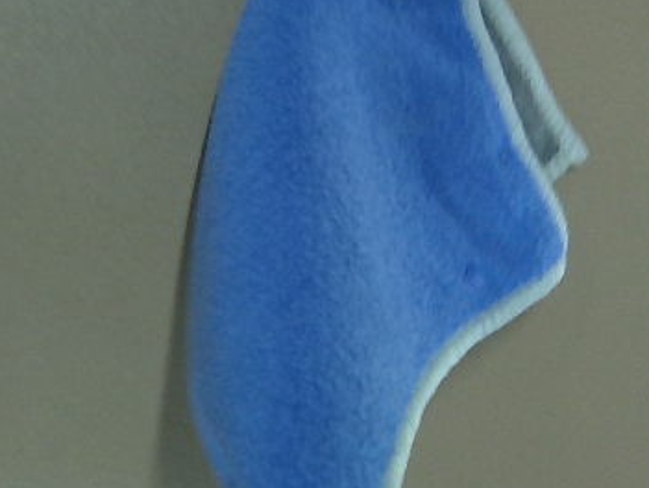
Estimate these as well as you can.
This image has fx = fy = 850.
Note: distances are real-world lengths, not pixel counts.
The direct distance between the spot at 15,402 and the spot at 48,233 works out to 1.9 inches.
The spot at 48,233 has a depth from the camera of 9.3 inches.
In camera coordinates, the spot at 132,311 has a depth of 9.6 inches.
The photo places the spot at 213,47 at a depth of 9.8 inches.
